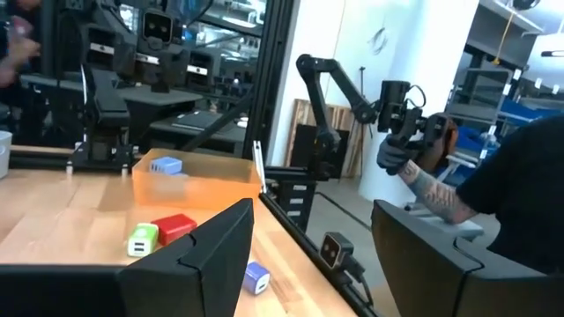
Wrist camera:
### Sideways, where's the red charger block at (177, 224) compared to the fingertips, in cm?
Left 18.1 centimeters.

### Work out how far left or right the green charger block at (142, 242) is from the claw. Report lengths in cm.
Left 20.9 centimeters.

### Along the gripper's pointing direction, would the red charger block at (177, 224) lie beyond a 20 centimeters advance? Write 1 for yes and 0 for no.
1

### What is the forward (approach-axis) distance from the jaw tips to the green charger block at (142, 242), in cm?
23.4 centimeters.

